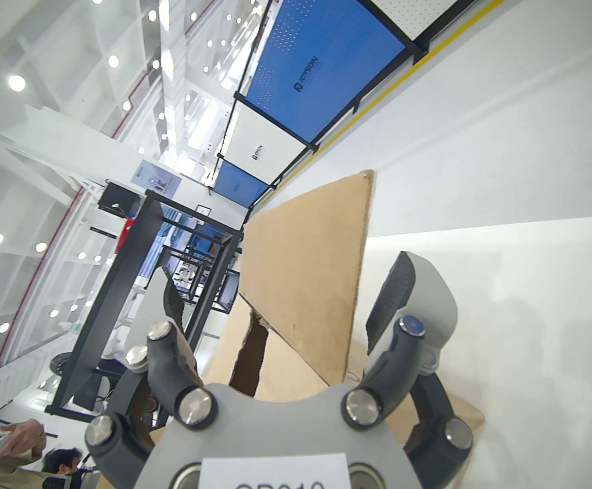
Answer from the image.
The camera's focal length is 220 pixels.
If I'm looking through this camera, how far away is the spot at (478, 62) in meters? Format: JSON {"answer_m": 1.01}
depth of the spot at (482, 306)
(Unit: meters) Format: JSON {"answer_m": 0.20}
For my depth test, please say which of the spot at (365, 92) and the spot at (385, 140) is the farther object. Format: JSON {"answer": "spot at (365, 92)"}
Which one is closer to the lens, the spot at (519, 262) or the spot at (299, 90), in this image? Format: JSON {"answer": "spot at (519, 262)"}
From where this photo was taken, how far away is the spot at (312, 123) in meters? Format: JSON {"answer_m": 2.47}
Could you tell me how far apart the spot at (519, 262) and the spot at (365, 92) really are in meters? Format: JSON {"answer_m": 2.31}
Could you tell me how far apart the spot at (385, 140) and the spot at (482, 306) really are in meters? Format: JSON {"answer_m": 1.58}
